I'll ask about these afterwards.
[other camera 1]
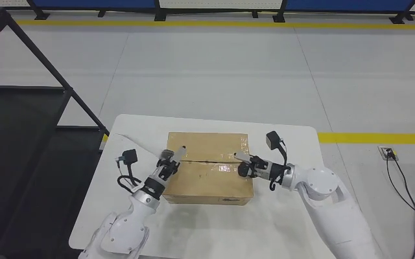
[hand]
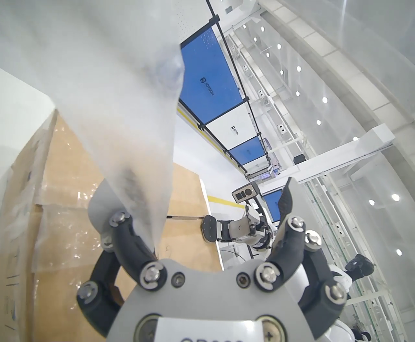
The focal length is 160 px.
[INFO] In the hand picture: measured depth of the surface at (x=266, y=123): 7.7 m.
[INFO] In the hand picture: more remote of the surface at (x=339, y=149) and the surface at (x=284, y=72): The surface at (x=284, y=72).
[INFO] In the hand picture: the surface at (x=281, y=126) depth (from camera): 7.7 m.
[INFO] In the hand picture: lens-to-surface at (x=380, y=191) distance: 6.3 m.
